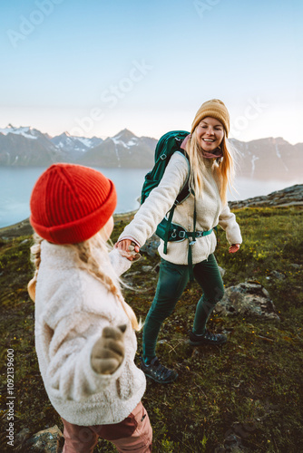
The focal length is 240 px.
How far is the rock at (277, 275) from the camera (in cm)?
566.8
